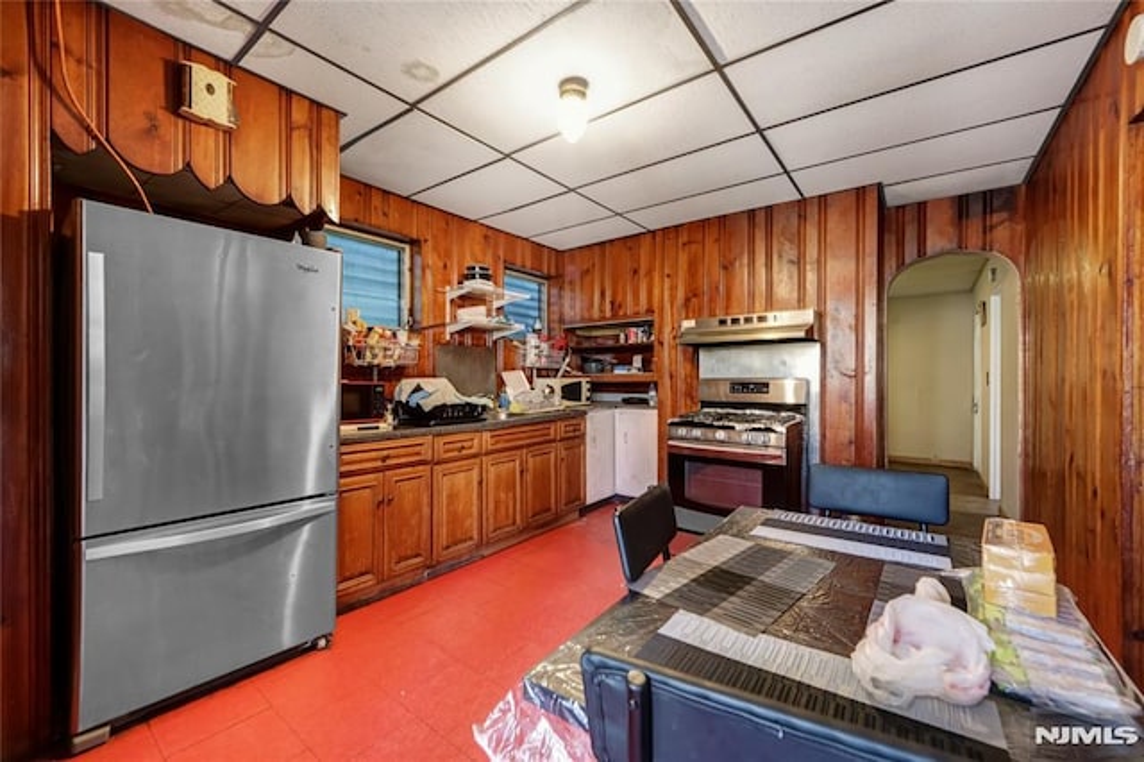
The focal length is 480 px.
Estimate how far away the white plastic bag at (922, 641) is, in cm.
71.7
